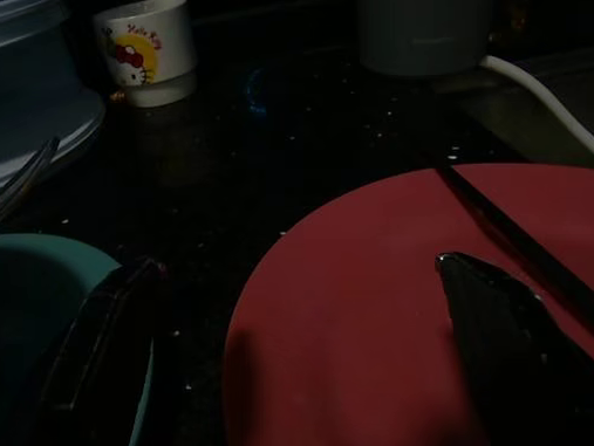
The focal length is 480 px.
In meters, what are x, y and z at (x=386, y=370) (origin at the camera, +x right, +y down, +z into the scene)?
(0.031, 0.051, 0.170)

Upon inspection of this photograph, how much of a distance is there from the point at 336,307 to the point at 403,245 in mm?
49

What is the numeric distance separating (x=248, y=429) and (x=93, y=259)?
0.113m

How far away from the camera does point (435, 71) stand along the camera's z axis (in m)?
0.404

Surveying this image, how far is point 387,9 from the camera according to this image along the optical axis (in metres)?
0.383

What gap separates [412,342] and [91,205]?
0.217 m

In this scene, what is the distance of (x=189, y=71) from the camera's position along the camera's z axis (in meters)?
0.426

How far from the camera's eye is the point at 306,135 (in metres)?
0.345

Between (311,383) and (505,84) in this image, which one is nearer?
(311,383)

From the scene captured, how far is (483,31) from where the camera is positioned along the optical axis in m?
0.402

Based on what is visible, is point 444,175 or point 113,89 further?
point 113,89

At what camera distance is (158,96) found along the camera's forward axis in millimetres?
420

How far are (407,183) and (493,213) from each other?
4.4 centimetres

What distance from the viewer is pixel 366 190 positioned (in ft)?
0.782

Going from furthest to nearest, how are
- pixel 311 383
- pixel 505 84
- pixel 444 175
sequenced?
1. pixel 505 84
2. pixel 444 175
3. pixel 311 383

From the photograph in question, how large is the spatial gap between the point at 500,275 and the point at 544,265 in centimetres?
11.2

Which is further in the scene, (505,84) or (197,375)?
(505,84)

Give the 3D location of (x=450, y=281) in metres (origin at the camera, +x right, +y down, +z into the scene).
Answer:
(0.034, 0.013, 0.108)

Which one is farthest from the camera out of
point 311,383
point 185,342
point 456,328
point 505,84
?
point 505,84

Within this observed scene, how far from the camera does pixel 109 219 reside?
0.281 metres

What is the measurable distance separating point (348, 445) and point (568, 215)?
0.471 ft

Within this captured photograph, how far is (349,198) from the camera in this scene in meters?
0.235

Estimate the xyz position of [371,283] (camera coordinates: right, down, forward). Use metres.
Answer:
(0.031, 0.025, 0.204)
